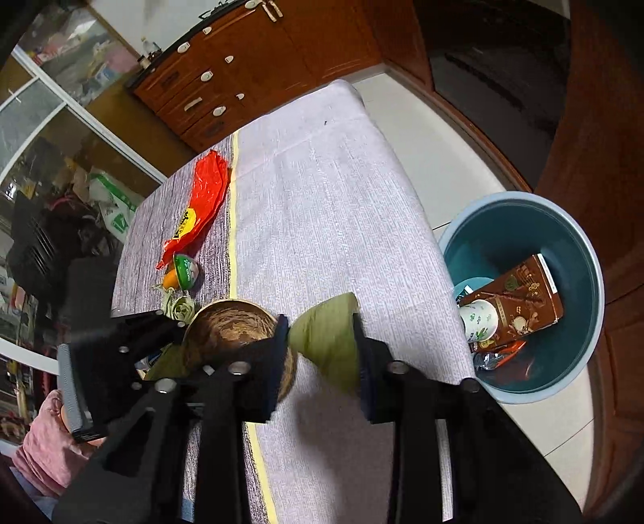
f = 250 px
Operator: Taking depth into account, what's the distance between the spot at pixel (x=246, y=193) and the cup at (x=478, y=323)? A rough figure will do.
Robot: Roughly 369 mm.
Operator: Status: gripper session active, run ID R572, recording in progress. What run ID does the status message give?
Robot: R572
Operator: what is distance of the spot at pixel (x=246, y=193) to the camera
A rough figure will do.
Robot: Approximately 309 mm.
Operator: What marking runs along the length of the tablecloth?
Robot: A yellow stripe runs along the tablecloth.
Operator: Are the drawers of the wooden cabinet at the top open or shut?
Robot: Shut
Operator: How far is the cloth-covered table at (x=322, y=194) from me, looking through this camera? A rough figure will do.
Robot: It's about 254 mm away.
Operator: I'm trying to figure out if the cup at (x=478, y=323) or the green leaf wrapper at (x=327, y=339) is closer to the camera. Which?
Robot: That would be the green leaf wrapper.
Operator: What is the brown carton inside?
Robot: A round blue bin
